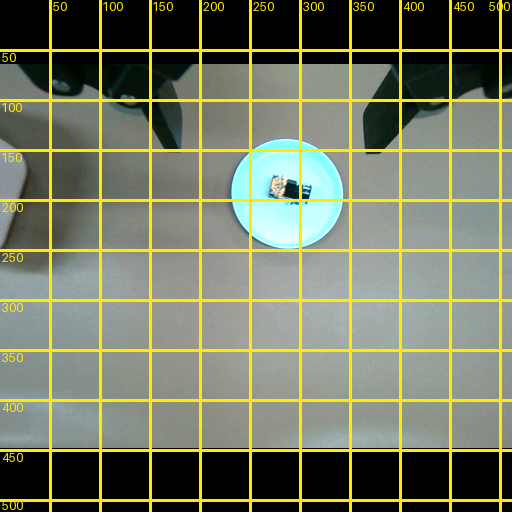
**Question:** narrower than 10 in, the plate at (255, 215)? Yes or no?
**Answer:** yes

